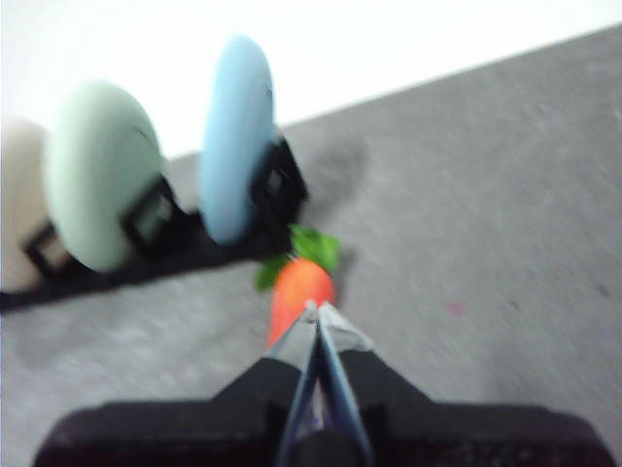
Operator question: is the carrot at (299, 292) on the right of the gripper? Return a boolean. False
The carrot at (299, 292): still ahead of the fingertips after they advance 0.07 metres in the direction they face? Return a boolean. True
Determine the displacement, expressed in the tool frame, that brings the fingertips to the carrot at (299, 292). 0.013 metres left, 0.084 metres down, 0.167 metres forward
